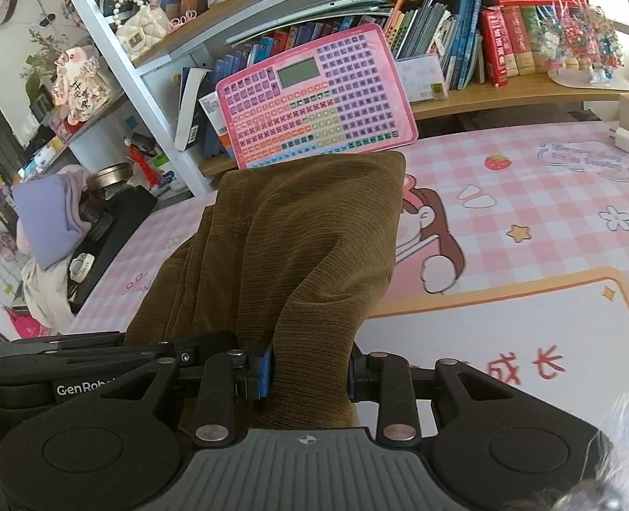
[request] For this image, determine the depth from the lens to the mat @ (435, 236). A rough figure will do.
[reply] Approximately 31 cm
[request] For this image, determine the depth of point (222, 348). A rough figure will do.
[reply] Approximately 13 cm
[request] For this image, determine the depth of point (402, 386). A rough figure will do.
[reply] Approximately 8 cm
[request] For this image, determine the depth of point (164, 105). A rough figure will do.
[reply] Approximately 58 cm
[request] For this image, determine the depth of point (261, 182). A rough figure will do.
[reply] Approximately 19 cm
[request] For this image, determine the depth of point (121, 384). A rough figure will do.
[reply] Approximately 7 cm
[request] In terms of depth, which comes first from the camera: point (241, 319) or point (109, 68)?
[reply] Point (241, 319)
